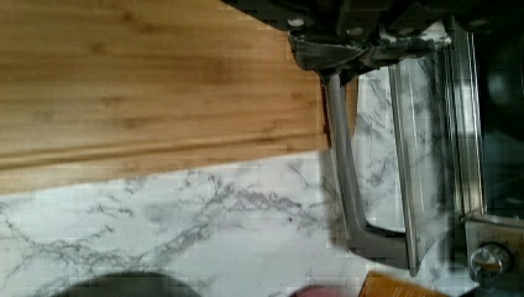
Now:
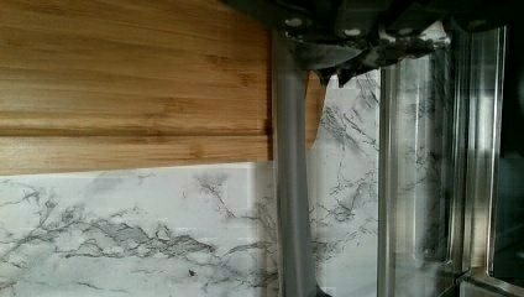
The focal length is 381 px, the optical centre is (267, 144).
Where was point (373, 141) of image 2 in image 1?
[391, 132]
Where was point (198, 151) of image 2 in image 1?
[290, 147]
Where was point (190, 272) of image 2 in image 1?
[289, 219]
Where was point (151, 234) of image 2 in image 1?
[267, 197]
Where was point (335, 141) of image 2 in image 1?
[365, 134]
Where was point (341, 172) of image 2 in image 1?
[372, 154]
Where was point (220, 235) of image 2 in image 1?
[303, 197]
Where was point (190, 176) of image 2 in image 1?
[284, 163]
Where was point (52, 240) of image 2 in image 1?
[221, 202]
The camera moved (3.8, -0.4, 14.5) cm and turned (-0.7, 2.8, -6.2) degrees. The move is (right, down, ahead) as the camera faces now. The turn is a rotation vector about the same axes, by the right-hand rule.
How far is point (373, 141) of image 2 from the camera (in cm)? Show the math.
Match in image 1: (391, 132)
Lens distortion: small
Corrected for the turn = (391, 132) rotated by (0.7, -2.8, 6.2) degrees = (372, 140)
Parallax in x = 372 - 373 = -1 px, too small to triangulate
Estimated depth ≈ 29.2 cm
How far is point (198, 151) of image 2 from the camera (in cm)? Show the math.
Match in image 1: (290, 147)
Lens distortion: small
Corrected for the turn = (290, 147) rotated by (0.7, -2.8, 6.2) degrees = (271, 144)
Parallax in x = 271 - 198 = 73 px
Pixels from centre = 271 - 267 = 4 px
Depth = (focal length * move right - pixels from centre * move ahead) / parallax = (381 * 3.8 - 4 * 14.5) / 73 = (1447.8 - 58) / 73 = 1389.8 / 73 = 19.0 cm
